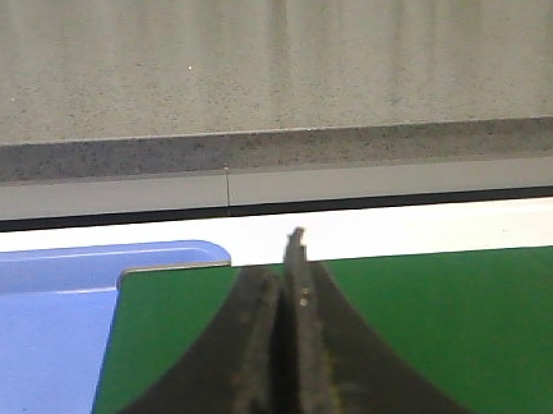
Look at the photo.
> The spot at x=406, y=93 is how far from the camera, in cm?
about 67.0 cm
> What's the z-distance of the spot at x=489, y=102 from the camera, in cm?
about 63.6 cm
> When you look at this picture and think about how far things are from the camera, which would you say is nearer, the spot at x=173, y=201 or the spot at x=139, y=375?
the spot at x=139, y=375
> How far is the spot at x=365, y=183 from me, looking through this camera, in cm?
about 63.5 cm
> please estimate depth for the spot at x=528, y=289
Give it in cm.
about 42.1 cm
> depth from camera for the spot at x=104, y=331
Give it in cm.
about 49.6 cm
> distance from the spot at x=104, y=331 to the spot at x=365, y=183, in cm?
about 28.9 cm
